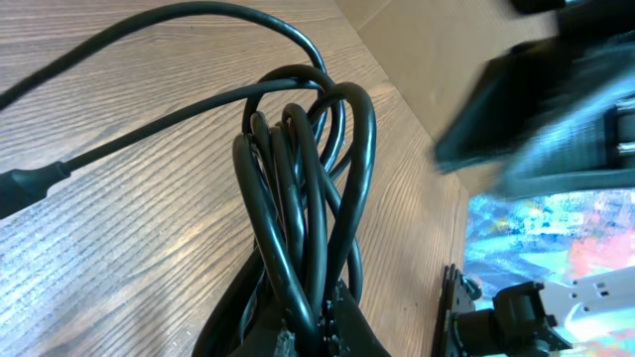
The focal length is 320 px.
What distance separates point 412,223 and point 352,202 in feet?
1.89

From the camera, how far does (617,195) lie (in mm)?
833

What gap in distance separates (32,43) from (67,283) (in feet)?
0.70

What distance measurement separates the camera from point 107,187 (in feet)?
0.89

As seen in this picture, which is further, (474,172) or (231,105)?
(474,172)

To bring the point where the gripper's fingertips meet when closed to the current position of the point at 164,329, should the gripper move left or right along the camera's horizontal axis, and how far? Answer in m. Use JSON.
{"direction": "left", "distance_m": 0.121}

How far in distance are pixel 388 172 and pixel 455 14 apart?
46.9cm

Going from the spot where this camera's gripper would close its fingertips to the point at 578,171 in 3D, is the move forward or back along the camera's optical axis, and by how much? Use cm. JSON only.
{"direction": "forward", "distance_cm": 5.0}

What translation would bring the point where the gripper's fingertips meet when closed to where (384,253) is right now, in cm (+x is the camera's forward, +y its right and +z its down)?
(42.2, 10.7, 8.5)

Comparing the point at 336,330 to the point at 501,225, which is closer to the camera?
the point at 336,330

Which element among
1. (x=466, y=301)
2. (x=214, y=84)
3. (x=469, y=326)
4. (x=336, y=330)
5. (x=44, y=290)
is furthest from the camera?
(x=466, y=301)

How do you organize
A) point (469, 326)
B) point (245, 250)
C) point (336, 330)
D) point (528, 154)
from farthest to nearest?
point (469, 326) → point (245, 250) → point (528, 154) → point (336, 330)

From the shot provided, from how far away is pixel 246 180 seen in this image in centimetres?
8.3

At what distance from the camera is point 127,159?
0.29 m

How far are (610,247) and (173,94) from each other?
114.5 centimetres

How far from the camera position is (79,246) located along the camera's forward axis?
0.782ft

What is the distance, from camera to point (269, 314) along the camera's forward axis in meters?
0.07

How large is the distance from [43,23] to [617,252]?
127.9cm

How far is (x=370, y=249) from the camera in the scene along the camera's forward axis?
1.624 ft

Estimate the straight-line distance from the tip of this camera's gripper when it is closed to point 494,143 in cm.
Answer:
15.1

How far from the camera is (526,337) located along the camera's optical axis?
39.9 cm

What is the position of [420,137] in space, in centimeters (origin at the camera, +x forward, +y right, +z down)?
(88.7, 28.0, -11.5)

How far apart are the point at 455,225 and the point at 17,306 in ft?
2.58

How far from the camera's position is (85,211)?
9.87 inches

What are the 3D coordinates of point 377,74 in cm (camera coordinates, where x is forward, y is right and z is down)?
(86.9, 15.9, -28.2)

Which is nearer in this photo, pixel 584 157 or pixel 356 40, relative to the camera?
pixel 584 157

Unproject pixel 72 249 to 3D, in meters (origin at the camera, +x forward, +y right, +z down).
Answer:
(0.235, -0.181, 0.052)
